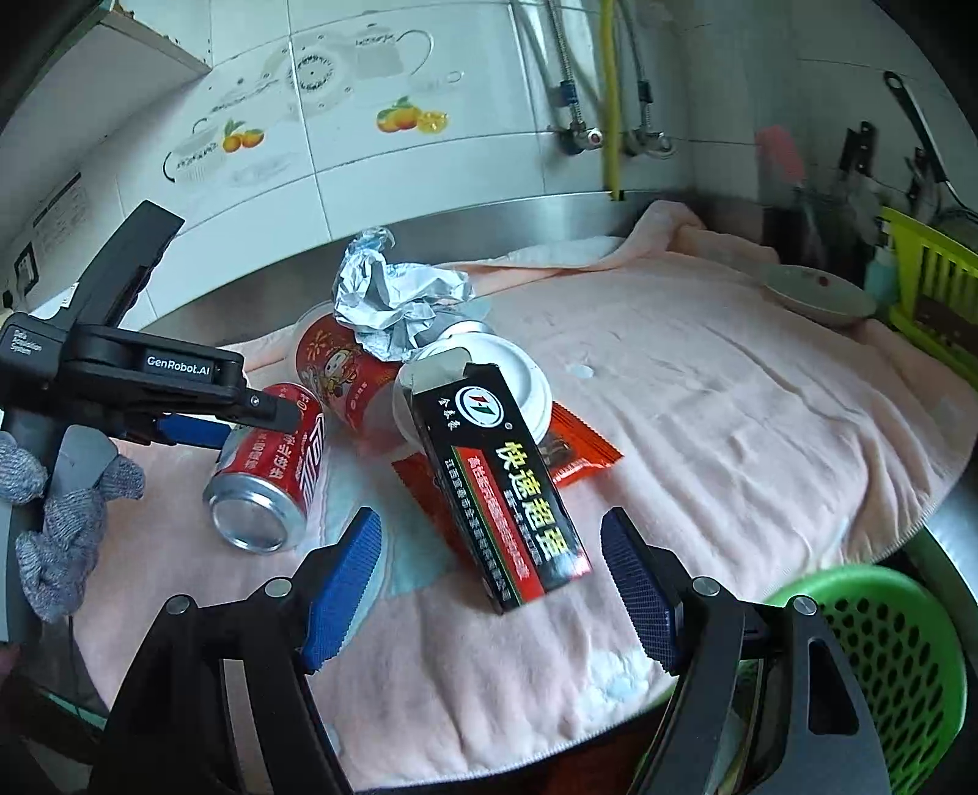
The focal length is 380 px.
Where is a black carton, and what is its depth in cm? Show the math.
Location: (507, 483)
Edges: (449, 504), (543, 461)
Apparent span = sqrt((543 - 449)**2 + (504 - 461)**2) = 103 px
Real span ~ 4.5 cm
Distance = focal length * real span / apparent span = 380 * 4.5 / 103 = 16.6 cm
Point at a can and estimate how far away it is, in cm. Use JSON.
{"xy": [268, 468], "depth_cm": 17.0}
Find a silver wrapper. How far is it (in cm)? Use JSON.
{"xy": [392, 300], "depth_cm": 24.4}
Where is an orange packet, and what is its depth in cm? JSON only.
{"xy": [580, 453], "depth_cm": 19.7}
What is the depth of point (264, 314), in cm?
46.2
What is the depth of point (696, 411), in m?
0.23
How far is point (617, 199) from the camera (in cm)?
51.5
